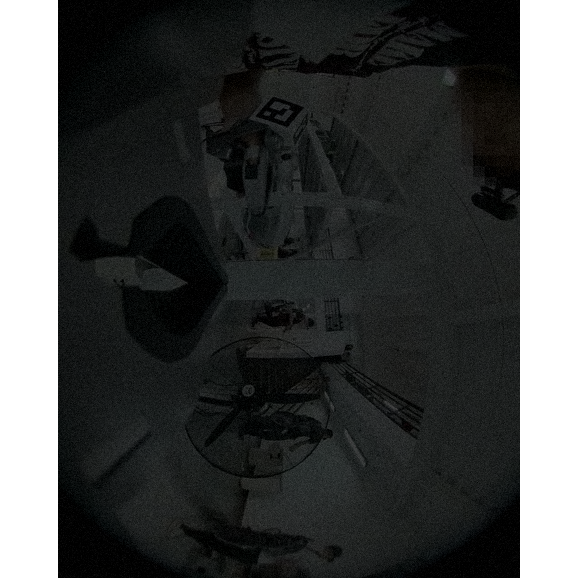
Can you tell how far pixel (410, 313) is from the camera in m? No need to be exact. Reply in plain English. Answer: I'd say 4.26 metres.
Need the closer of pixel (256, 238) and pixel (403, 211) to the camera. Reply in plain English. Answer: Pixel (403, 211) is closest.
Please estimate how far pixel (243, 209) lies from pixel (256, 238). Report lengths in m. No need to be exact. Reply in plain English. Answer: roughly 0.18 metres
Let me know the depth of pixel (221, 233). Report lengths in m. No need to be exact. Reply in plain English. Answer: About 1.83 metres.
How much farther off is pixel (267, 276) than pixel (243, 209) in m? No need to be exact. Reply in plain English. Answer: Close to 0.29 metres.
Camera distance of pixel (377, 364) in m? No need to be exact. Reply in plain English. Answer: That's 5.49 metres.
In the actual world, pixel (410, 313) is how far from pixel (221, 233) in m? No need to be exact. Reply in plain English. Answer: Somewhere around 6.39 metres.
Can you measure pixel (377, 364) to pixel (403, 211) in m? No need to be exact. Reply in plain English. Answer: It comes to 7.42 metres.
